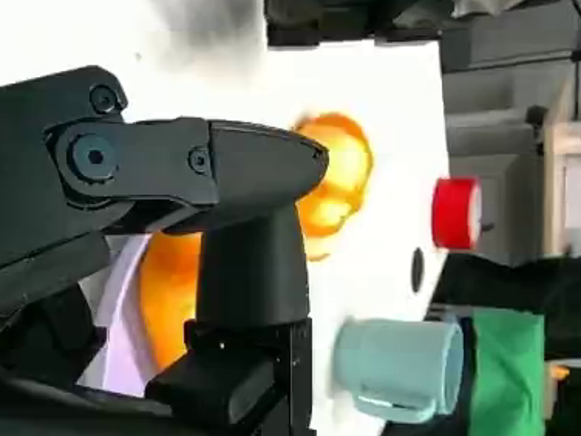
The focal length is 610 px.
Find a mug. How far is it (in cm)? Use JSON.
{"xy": [397, 367], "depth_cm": 49.6}
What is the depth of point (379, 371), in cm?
50.4
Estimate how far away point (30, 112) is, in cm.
7.6
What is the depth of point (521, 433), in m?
1.001
